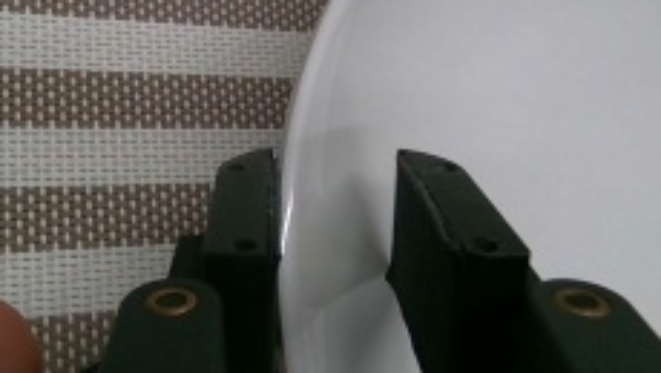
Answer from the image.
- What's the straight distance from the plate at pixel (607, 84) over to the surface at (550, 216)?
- 4.2 cm
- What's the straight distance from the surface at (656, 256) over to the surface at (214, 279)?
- 11.5 cm
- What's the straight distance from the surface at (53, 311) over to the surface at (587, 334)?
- 8.4 cm
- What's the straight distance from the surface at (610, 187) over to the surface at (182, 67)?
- 9.9 cm
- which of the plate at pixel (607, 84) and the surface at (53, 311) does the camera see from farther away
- the plate at pixel (607, 84)
